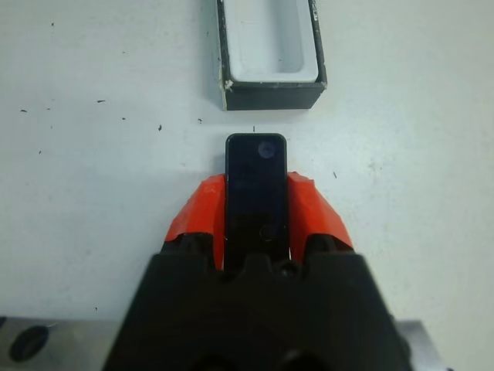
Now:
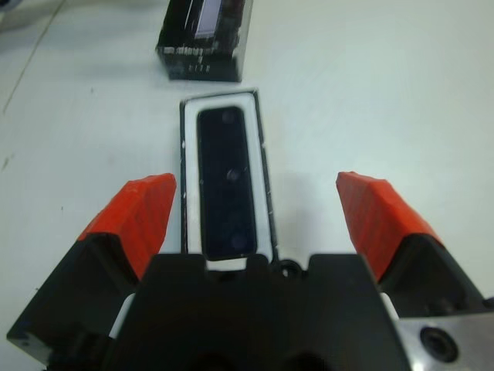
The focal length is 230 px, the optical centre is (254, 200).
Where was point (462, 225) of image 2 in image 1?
[470, 94]
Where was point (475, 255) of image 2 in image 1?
[478, 120]
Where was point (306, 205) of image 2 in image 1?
[341, 56]
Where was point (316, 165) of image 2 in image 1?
[350, 19]
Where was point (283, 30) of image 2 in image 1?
out of view
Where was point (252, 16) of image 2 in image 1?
out of view
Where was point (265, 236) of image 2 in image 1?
[314, 60]
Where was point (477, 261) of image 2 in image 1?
[479, 125]
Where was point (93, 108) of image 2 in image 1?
out of view
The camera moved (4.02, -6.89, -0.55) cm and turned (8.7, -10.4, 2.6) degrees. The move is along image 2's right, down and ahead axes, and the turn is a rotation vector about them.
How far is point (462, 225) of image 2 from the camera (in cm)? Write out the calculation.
In image 1: (470, 94)
Lens distortion: too large to triangulate
Depth ≈ 13.2 cm
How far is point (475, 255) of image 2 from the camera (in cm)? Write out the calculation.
In image 1: (478, 120)
Lens distortion: too large to triangulate
Depth ≈ 12.8 cm
